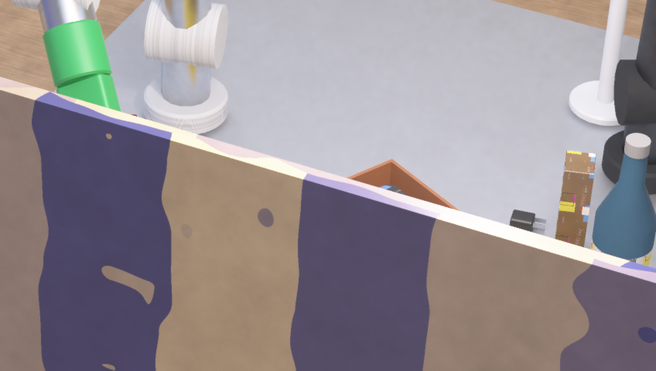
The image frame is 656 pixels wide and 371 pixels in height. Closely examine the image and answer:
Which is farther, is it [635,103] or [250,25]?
[250,25]

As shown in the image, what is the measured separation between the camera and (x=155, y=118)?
10.365 ft

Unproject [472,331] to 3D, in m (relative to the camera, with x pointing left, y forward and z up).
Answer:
(-0.135, 2.099, -0.137)

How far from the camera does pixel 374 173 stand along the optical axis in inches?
117.82

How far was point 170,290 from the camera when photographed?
7.322ft

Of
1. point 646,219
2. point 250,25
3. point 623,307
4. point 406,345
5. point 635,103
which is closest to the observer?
point 623,307

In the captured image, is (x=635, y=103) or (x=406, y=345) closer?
(x=406, y=345)

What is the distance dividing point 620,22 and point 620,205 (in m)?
0.534

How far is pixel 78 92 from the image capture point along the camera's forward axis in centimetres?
281.1

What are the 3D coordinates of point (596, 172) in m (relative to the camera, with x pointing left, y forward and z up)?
(-0.376, 3.134, 0.018)

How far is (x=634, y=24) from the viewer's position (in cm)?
502.1

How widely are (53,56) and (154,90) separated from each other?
39.3 cm

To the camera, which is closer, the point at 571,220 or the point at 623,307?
the point at 623,307

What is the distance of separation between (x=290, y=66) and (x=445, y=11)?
11.52 inches

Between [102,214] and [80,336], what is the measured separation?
0.559ft

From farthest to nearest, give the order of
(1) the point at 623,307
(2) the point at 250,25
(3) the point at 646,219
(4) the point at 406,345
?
(2) the point at 250,25
(3) the point at 646,219
(4) the point at 406,345
(1) the point at 623,307

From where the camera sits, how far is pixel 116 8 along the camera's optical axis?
4975mm

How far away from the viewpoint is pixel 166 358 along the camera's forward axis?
7.501 ft

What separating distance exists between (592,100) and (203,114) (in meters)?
0.571

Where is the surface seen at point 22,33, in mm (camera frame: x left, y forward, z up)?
(666, 4875, 331)

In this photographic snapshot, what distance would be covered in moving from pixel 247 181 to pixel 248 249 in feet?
0.263

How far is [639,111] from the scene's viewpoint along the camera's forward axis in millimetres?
3027

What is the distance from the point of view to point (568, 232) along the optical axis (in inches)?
111.00
